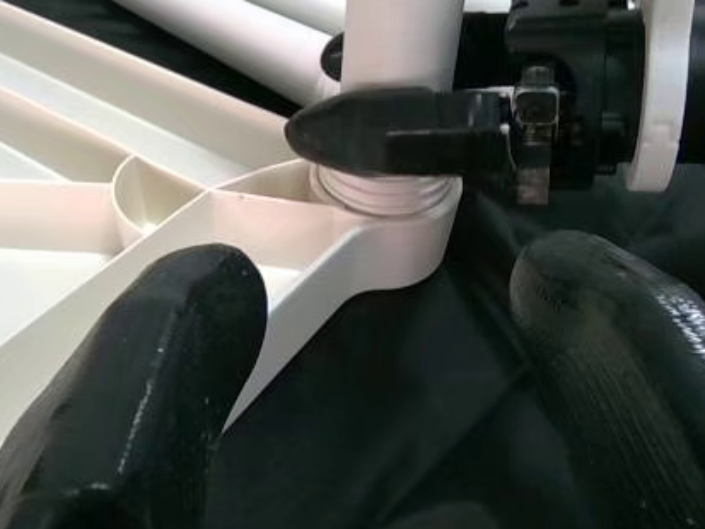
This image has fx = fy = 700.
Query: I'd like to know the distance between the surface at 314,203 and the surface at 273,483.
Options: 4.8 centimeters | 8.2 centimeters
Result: 8.2 centimeters
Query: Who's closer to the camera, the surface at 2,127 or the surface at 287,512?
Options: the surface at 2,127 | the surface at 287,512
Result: the surface at 287,512
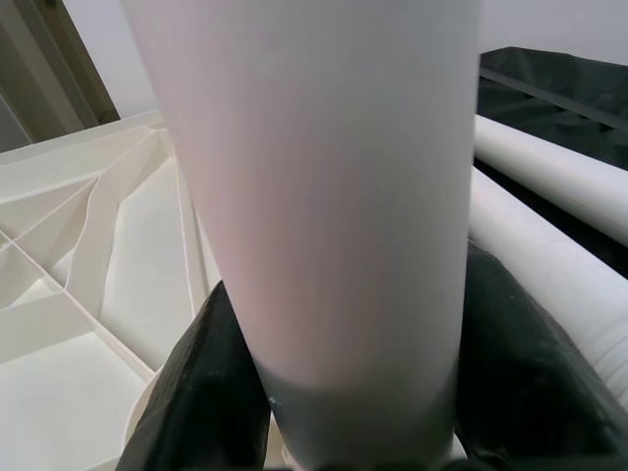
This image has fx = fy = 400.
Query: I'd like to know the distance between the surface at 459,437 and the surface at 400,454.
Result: 1.2 centimeters.
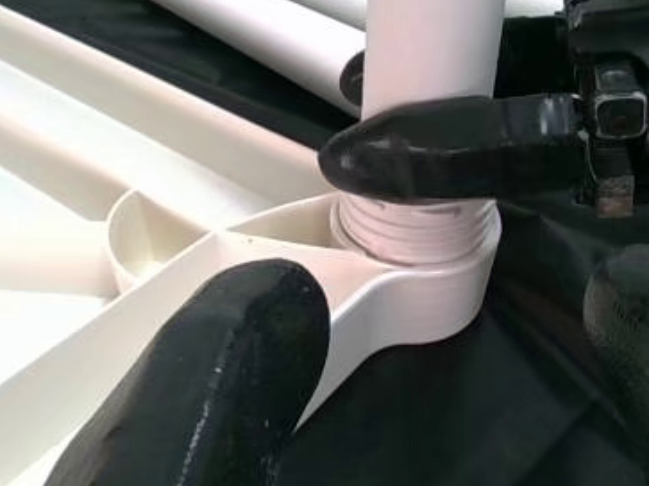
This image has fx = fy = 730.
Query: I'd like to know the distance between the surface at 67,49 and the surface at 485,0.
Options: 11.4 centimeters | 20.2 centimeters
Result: 20.2 centimeters
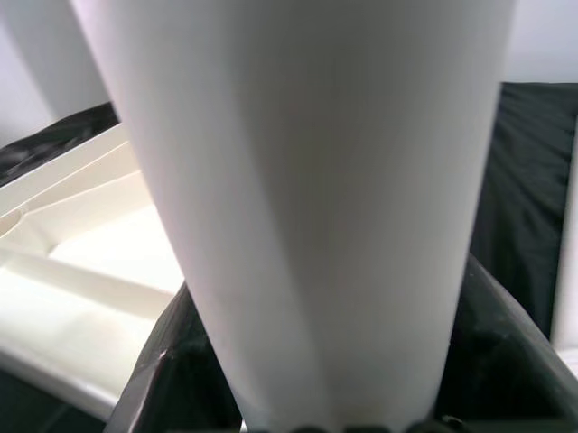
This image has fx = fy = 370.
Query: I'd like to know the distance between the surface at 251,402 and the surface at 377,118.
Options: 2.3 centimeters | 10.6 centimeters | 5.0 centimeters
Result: 5.0 centimeters
